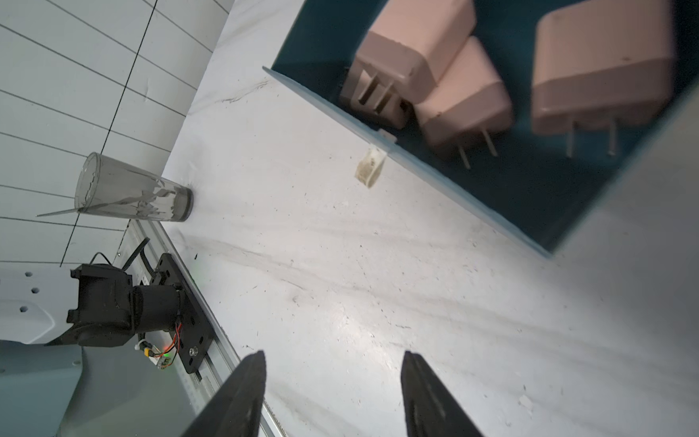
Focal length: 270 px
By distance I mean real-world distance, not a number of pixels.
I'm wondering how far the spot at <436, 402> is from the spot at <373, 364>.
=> 18.3 cm
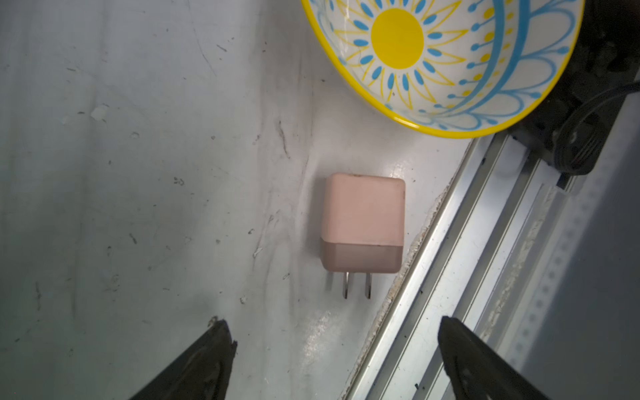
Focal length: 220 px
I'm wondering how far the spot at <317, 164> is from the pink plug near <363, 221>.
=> 4.3 cm
